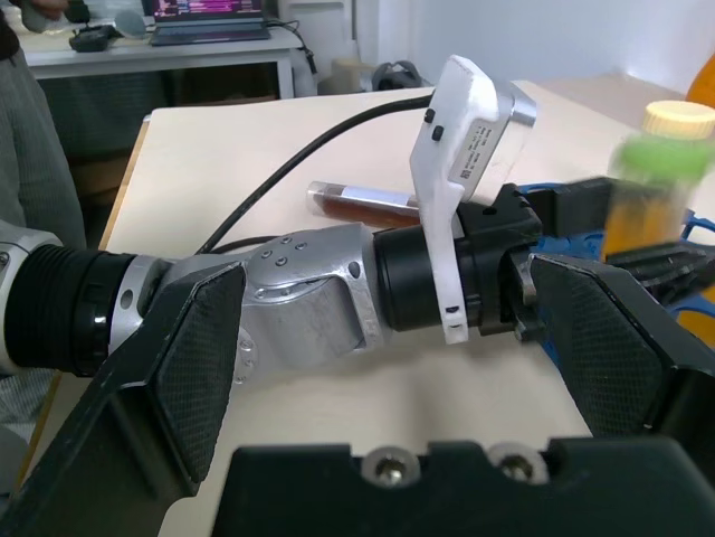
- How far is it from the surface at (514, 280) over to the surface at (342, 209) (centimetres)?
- 20.1 cm
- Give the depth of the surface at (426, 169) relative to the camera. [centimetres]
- 16.2 cm
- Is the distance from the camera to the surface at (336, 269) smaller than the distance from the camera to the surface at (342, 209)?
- Yes
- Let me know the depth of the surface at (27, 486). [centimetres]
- 5.0 cm
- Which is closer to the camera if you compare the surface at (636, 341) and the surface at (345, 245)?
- The surface at (636, 341)
